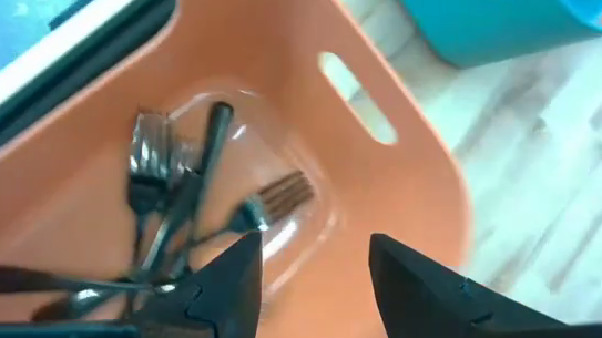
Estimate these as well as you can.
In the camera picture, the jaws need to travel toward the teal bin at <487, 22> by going up.
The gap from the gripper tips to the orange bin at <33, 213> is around 20.3 centimetres.
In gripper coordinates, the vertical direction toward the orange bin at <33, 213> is down.
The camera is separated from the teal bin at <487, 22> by 24.5 centimetres.
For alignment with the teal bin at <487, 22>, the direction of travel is right.
